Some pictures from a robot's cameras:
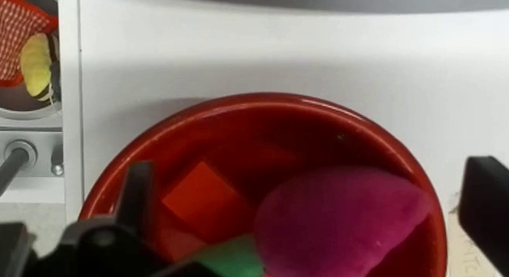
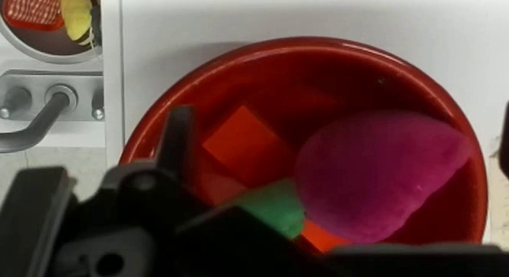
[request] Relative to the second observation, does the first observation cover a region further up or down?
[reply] Up.
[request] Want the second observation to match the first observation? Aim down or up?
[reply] Up.
